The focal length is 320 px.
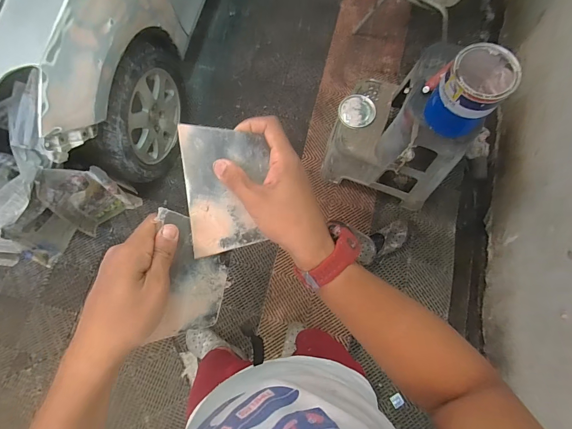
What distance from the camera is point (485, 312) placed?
144.0 centimetres

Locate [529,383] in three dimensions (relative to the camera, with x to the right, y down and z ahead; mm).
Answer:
(775, 539, 1016)

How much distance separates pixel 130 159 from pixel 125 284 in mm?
1165

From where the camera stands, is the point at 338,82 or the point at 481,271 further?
the point at 338,82

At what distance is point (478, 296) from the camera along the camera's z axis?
1522 mm

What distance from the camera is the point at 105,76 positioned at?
1.019 metres

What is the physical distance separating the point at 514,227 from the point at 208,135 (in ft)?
4.767

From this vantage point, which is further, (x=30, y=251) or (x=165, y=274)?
(x=30, y=251)

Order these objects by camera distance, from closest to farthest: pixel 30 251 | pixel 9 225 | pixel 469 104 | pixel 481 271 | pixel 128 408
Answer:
pixel 469 104, pixel 9 225, pixel 30 251, pixel 128 408, pixel 481 271

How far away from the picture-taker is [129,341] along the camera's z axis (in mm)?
288

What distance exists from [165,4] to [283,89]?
2.165 ft

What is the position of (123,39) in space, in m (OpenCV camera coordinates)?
(-0.538, -0.581, 1.060)

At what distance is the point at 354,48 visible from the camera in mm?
1776

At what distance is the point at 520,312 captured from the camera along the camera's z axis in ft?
4.030

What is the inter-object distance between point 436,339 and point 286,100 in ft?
4.989

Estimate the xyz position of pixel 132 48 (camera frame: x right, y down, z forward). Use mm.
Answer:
(-550, -596, 1143)

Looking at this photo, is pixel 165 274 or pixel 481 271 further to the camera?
pixel 481 271

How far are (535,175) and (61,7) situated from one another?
1719mm

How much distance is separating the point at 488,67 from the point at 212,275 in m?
0.919

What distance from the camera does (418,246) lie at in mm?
1472

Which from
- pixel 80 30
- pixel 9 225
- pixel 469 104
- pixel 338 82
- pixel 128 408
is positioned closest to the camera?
pixel 469 104

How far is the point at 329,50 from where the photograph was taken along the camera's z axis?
1.786m

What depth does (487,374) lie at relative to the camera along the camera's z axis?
306 mm
